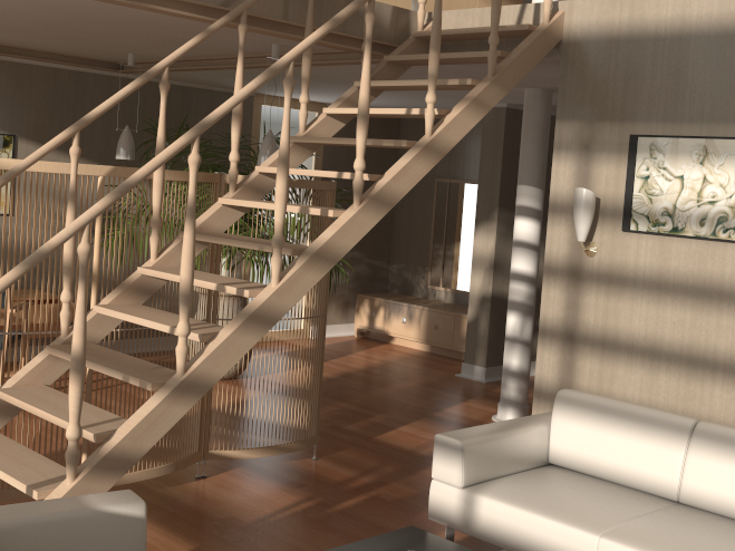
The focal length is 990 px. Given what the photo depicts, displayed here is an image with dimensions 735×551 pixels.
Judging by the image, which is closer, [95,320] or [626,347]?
[95,320]

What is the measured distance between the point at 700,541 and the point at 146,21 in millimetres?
4083

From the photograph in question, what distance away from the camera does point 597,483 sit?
4.39 m

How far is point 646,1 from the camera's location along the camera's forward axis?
15.7 feet

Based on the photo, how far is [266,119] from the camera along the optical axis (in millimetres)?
9553

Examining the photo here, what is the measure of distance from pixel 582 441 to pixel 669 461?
45cm

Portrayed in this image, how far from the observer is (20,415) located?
21.4 feet

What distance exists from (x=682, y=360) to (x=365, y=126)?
190 centimetres

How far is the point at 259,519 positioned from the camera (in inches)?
192

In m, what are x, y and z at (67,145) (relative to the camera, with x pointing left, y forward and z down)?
(2.44, 8.22, -1.06)

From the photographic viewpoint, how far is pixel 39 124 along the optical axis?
8042 mm

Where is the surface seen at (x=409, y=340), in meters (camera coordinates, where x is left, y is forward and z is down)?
(-0.43, 10.06, 0.66)

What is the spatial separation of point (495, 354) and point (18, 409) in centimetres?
498

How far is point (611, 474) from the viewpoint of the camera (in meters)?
4.42

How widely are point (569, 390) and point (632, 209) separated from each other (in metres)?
0.97

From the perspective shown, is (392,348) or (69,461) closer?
(69,461)

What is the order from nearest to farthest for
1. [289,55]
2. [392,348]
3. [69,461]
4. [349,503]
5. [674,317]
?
[69,461], [289,55], [674,317], [349,503], [392,348]

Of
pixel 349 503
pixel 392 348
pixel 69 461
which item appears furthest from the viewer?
pixel 392 348

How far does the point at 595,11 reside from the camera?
5.02 meters

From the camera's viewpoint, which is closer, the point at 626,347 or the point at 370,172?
the point at 626,347

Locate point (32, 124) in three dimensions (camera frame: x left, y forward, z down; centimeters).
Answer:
(264, 801, -120)

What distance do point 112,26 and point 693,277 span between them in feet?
12.3

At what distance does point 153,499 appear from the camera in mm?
5077
